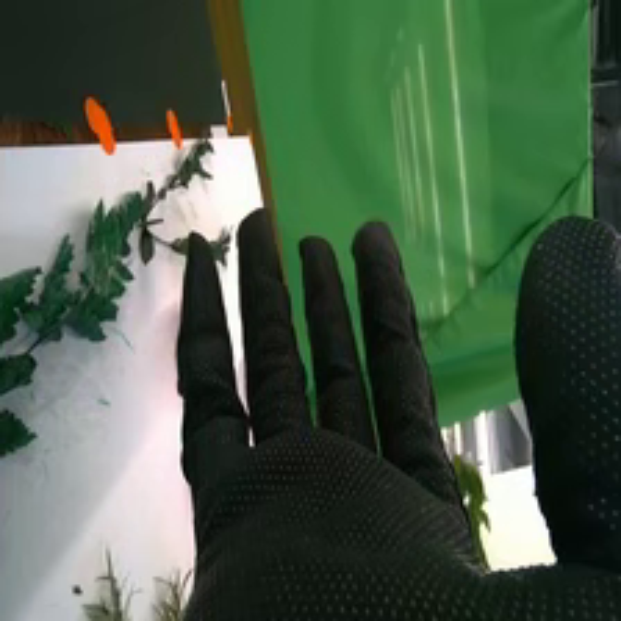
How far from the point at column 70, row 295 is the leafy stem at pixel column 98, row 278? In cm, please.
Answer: approximately 1.9 cm
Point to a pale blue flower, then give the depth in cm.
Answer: not in view
